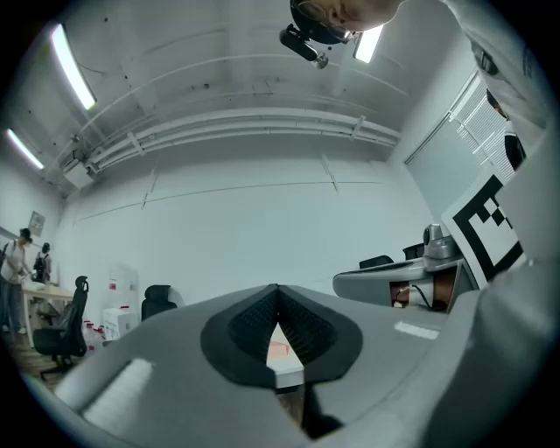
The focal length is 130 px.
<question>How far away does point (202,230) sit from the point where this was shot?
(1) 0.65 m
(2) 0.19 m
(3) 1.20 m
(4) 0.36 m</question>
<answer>3</answer>
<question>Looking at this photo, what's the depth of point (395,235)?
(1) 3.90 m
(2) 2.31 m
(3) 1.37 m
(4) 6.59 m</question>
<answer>3</answer>
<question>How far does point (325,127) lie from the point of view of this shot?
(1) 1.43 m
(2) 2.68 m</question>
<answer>1</answer>
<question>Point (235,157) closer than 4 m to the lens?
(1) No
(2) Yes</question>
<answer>2</answer>
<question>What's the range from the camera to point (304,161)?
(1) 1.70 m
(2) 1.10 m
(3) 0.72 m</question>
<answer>1</answer>
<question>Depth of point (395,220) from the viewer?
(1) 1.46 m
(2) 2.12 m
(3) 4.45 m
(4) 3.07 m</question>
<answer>1</answer>
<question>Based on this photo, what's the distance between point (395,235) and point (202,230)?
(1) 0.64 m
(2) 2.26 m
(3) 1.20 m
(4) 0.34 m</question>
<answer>2</answer>
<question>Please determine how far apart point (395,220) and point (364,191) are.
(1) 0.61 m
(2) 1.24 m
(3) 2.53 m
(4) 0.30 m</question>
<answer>1</answer>
